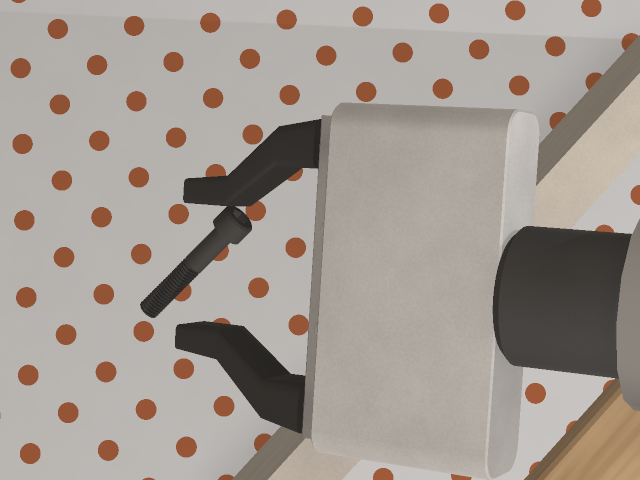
If you stretched a string from the bolt at <223, 234> straight to point <353, 284>, how long would it be?
Answer: About 59mm.
If you stretched a string from point <448, 318> straight to point <520, 118>, how long would it be?
Answer: About 68mm.
If you stretched a string from point <7, 119> straight to point <173, 386>, how long would it be?
Answer: About 297mm.
If you stretched a string from point <95, 107> straight to point <424, 330>, how long would it be?
Answer: About 944mm.
Need depth of point <95, 107> from the camera.
Answer: About 1365mm.
Is point <7, 119> further away from the camera than the bolt at <223, 234>? (yes/no)
Answer: Yes.
How far is point <520, 118> from where the picture was taken?
Answer: About 461mm.
